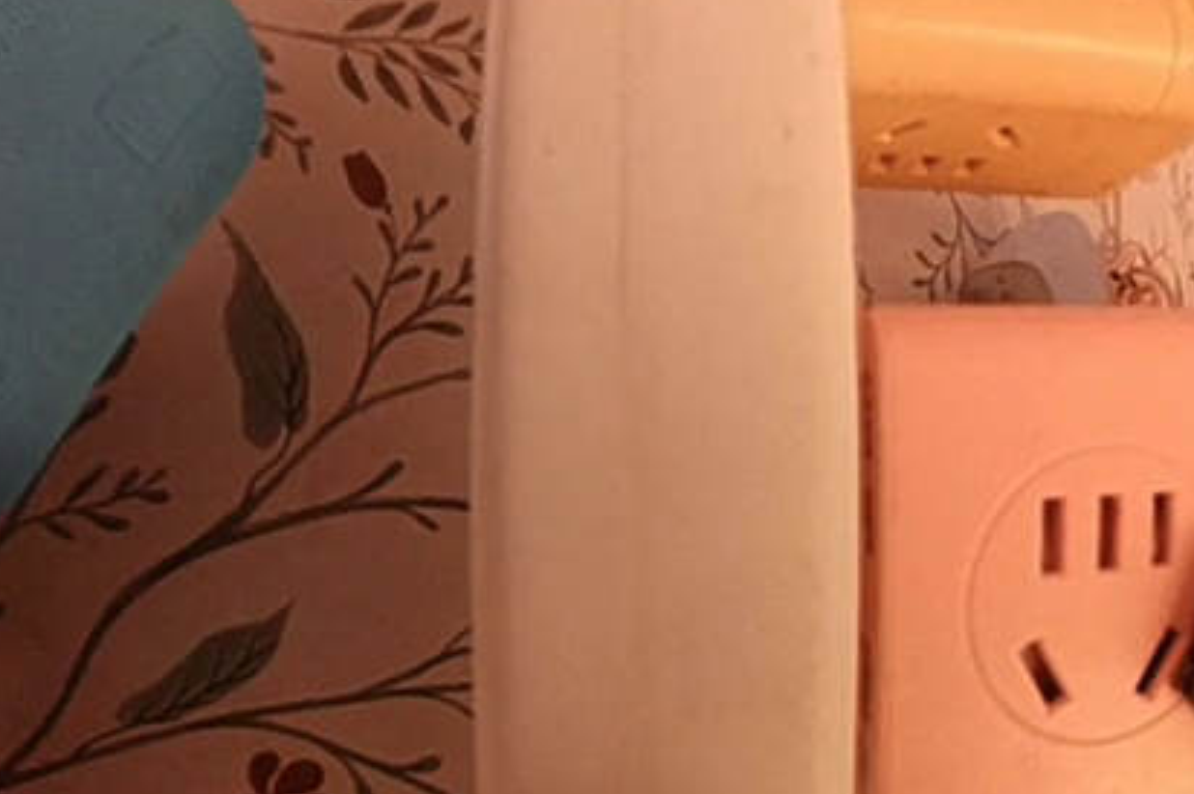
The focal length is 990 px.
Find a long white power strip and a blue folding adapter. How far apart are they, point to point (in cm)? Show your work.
Long white power strip: pixel (662, 392), depth ≈ 7.4 cm
Blue folding adapter: pixel (7, 102), depth ≈ 7.2 cm
Gap in the image plane ≈ 6.4 cm
Depth gap = 7.4 - 7.2 = 0.2 cm
Distance = sqrt(gap in the image plane^2 + depth gap^2) = sqrt(6.4^2 + 0.2^2) = 6.4 cm
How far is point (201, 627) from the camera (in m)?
0.122
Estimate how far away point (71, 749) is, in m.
0.107
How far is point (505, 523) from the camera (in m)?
0.073
